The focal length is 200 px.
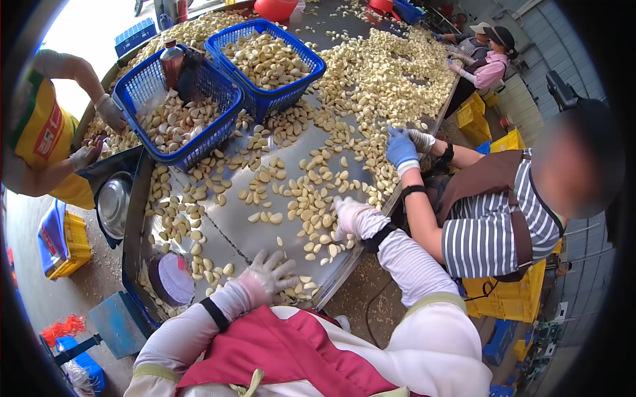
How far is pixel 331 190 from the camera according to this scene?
22.15 inches

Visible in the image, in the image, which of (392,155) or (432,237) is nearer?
(432,237)

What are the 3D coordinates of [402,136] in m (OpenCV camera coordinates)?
(0.260, -0.172, 0.520)

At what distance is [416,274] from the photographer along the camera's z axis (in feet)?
0.987

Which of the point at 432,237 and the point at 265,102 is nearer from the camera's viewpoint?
the point at 432,237

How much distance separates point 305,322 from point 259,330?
0.083 m

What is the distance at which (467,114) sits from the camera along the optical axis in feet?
7.005

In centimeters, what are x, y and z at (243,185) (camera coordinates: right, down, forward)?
(-17.4, -2.8, 49.7)

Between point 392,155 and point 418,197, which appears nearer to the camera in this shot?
point 418,197

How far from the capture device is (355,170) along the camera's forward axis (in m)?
0.616

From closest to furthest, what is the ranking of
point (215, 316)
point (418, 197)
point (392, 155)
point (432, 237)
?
1. point (215, 316)
2. point (432, 237)
3. point (418, 197)
4. point (392, 155)

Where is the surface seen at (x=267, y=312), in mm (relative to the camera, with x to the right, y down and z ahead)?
(-75, 198, 299)

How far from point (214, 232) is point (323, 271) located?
11.57 inches

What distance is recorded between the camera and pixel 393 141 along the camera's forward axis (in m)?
0.524

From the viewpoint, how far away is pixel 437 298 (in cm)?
25.1

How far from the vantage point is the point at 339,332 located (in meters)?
0.291

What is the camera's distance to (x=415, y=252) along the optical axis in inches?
12.97

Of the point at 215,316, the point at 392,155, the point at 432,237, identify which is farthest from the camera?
the point at 392,155

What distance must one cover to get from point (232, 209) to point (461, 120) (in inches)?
127.01

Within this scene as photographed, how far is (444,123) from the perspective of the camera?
220.4 cm

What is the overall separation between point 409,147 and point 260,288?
51.2cm

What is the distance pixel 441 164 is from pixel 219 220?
0.693m

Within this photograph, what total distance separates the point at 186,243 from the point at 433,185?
0.689 m
